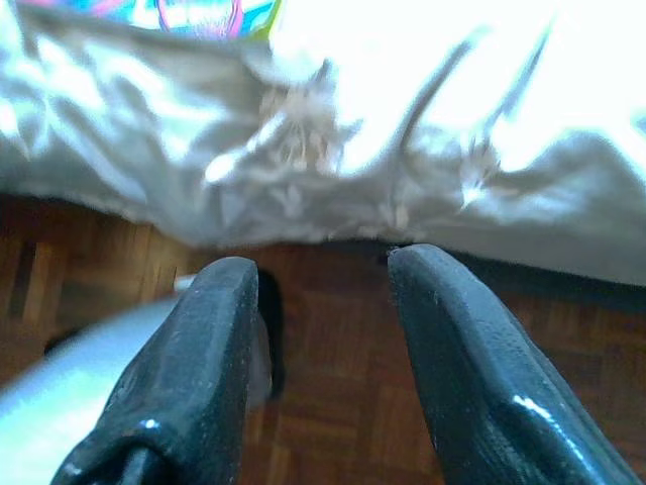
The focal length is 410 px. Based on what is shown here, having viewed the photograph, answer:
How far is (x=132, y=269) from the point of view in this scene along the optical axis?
0.697 meters

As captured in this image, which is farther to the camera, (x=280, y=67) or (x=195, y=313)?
(x=280, y=67)

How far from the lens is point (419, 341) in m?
0.086

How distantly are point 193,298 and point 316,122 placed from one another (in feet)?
0.576

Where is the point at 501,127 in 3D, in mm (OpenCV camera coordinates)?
(102, -63, 228)

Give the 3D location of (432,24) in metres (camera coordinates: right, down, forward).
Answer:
(0.060, -0.116, 0.218)

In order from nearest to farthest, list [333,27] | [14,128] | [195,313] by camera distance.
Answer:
[195,313] < [333,27] < [14,128]

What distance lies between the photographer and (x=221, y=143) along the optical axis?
9.60 inches

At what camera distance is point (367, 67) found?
220 mm

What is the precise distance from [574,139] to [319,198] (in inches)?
6.01

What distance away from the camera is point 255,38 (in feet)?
0.700

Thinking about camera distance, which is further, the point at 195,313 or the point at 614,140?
the point at 614,140

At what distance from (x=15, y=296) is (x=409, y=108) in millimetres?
781

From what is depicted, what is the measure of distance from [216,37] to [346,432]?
2.137 ft

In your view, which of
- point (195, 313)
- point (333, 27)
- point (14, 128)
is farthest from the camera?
point (14, 128)

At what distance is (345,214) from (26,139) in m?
0.216

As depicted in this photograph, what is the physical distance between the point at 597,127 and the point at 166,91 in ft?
0.796

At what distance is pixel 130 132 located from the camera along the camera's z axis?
248mm

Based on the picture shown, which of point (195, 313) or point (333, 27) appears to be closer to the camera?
point (195, 313)

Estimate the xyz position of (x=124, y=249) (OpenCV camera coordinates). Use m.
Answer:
(-0.337, 0.016, 0.698)

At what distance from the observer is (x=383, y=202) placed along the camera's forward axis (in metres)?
0.263

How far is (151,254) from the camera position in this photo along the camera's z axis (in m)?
0.694

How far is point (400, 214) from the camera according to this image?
0.270 metres
